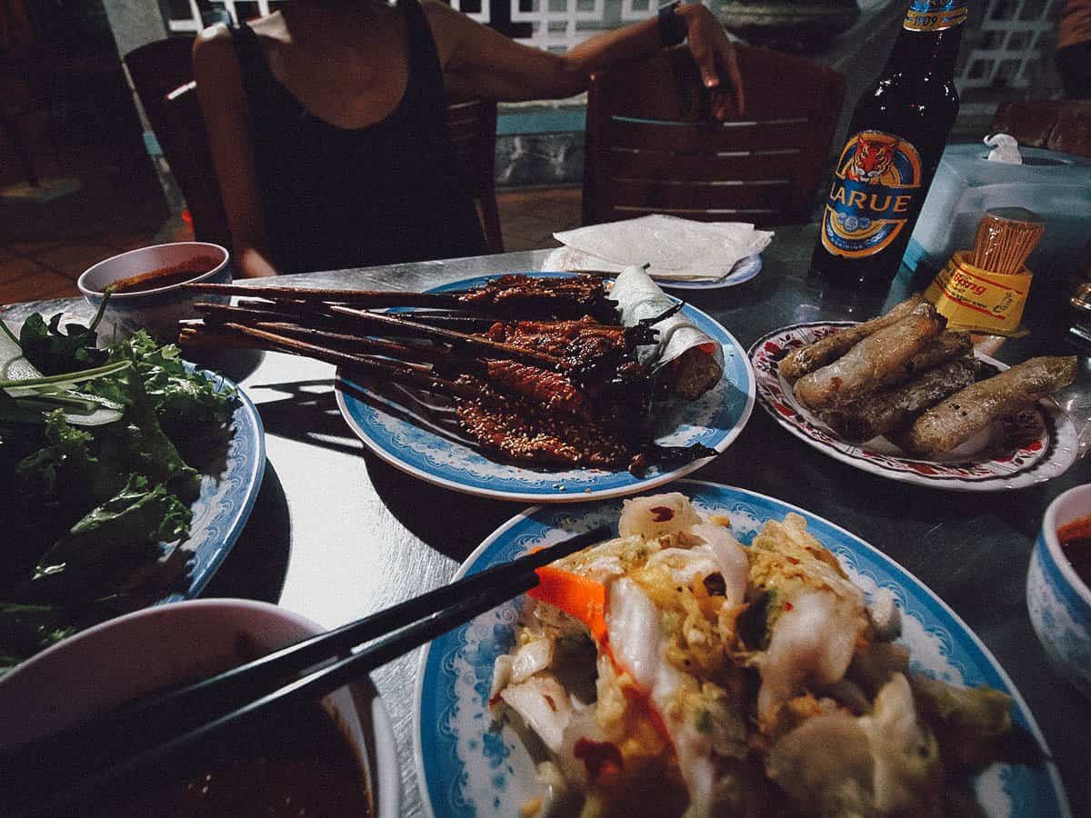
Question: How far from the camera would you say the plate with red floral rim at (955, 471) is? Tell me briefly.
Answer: Approximately 0.305 meters.

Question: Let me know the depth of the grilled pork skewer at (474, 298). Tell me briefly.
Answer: Looks like 0.393 meters.

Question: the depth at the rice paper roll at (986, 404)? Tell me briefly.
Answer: Around 0.323 meters.

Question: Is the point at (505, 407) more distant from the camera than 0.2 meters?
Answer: Yep.

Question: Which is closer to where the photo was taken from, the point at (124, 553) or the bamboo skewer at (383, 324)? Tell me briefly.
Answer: The closer one is the point at (124, 553).

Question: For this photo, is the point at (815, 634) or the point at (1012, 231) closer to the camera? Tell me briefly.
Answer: Looks like the point at (815, 634).

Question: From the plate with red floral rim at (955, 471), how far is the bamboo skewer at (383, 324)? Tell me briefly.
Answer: Roughly 0.295 meters in a straight line.

